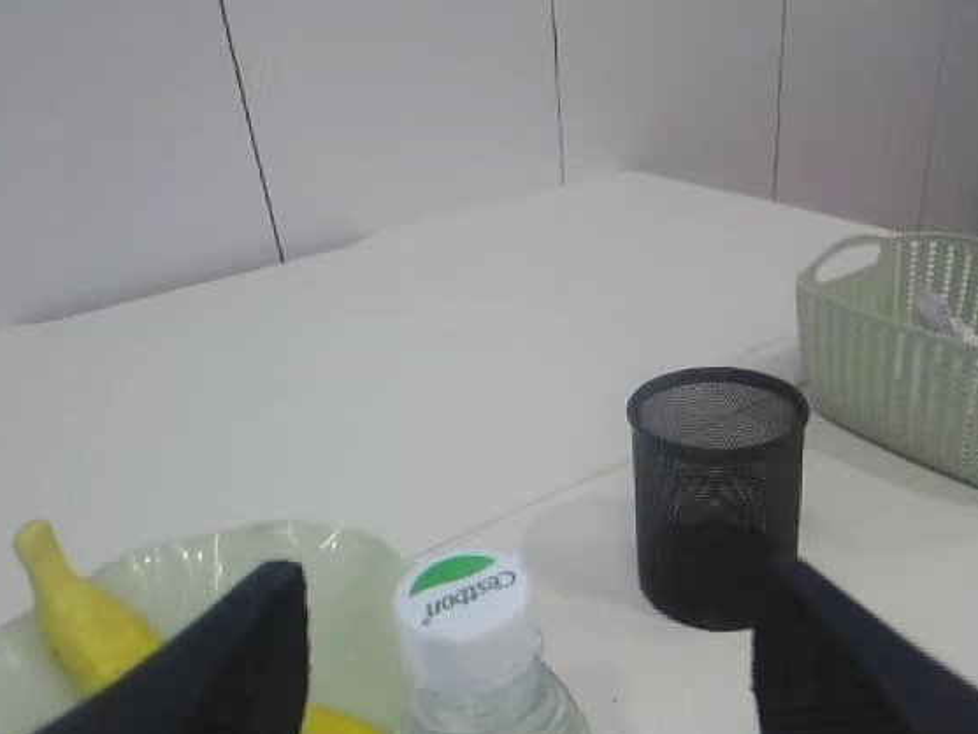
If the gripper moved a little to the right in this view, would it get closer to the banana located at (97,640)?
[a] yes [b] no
b
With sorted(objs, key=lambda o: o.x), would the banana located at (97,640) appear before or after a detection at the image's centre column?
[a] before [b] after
a
